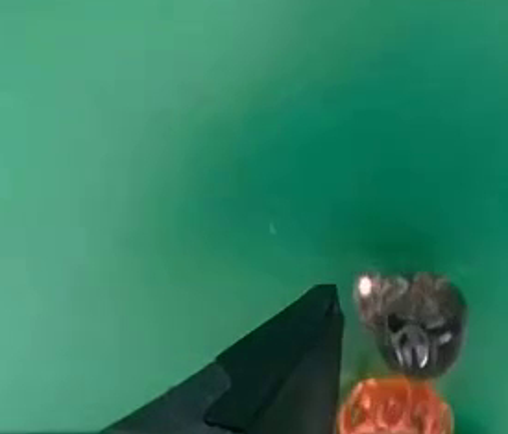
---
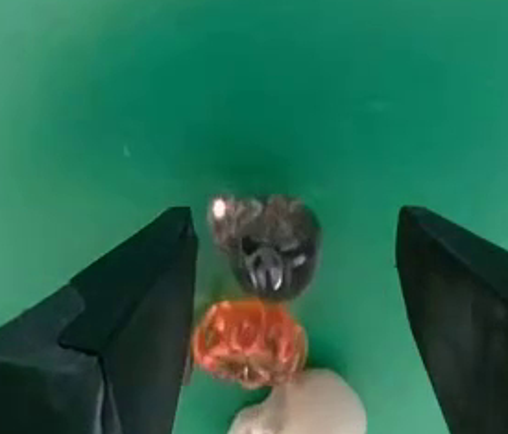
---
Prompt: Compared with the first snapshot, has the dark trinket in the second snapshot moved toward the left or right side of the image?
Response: left

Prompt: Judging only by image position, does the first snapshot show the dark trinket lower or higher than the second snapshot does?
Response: lower

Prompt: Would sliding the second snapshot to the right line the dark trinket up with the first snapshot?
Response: yes

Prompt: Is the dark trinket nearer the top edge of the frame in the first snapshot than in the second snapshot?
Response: no

